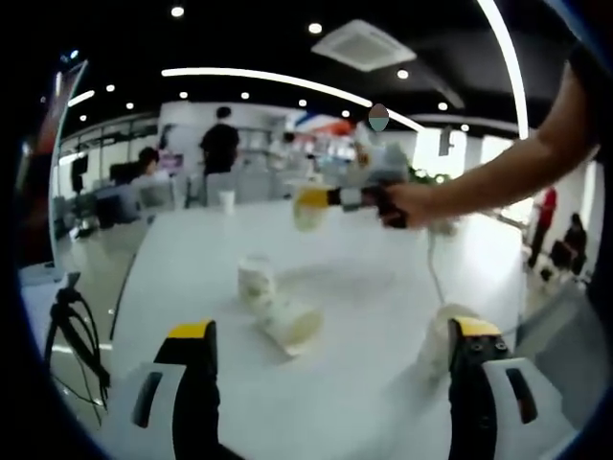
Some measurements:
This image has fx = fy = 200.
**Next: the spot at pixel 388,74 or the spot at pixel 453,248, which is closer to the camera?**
the spot at pixel 453,248

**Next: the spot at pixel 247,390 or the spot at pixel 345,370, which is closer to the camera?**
the spot at pixel 247,390

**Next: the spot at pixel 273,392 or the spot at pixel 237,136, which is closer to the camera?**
the spot at pixel 273,392

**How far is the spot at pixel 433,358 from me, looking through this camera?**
17.9 centimetres

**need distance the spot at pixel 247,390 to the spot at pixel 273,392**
3.2 centimetres

